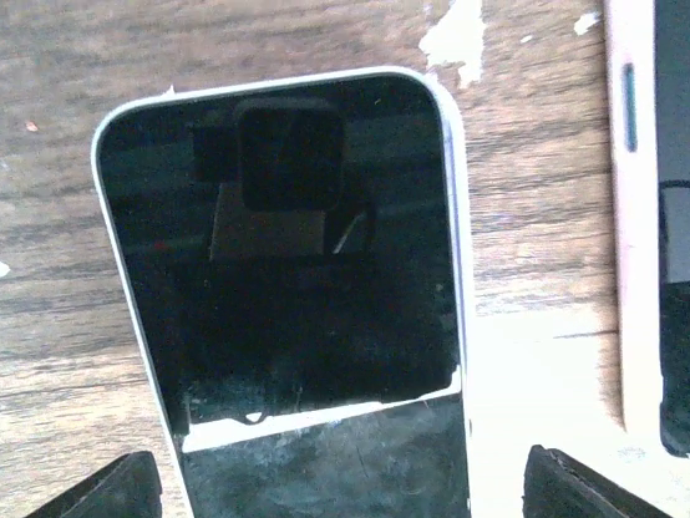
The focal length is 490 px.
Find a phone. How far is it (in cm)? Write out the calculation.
Position in the image: (288, 214)
Edges: (141, 348), (469, 328)
Span in the image = √((469 - 141)² + (348 - 328)²) = 329 px
Physical span ≈ 7.3 cm
Distance from the camera = focal length · physical span / span in the image = 490 · 7.3 / 329 = 10.9 cm
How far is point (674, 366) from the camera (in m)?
0.125
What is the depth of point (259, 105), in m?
0.093
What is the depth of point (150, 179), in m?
0.094
